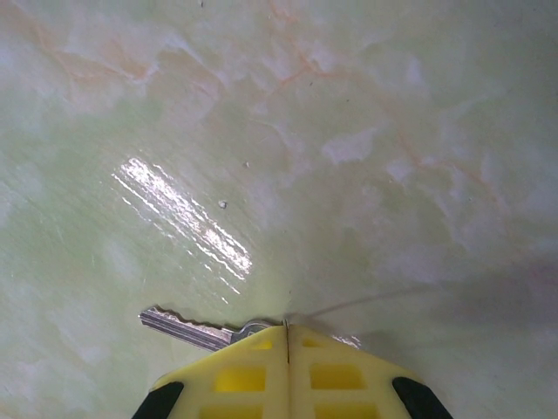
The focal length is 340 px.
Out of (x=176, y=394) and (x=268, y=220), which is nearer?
(x=176, y=394)

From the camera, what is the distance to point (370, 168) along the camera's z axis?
0.301 feet

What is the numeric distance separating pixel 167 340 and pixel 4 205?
0.230 feet

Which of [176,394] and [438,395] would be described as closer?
[176,394]

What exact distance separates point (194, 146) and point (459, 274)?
83 mm

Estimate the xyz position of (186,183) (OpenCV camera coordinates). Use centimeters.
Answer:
(-2.8, -0.8, 10.0)

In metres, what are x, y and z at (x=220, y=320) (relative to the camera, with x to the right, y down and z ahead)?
(-0.019, 0.035, 0.108)

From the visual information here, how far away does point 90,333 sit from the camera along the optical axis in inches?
4.57

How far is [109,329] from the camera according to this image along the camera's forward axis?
4.51 inches

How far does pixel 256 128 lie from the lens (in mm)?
94

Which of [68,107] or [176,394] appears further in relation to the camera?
[68,107]

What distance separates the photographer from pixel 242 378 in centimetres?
7.3

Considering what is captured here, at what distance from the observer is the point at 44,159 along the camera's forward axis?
0.11 m

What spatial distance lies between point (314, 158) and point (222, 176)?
0.088 feet

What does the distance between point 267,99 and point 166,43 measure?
0.03 m

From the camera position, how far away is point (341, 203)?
0.10m

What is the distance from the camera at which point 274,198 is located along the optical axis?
9.7 centimetres

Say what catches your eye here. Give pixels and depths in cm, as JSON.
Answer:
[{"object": "key", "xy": [187, 328], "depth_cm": 11.0}]
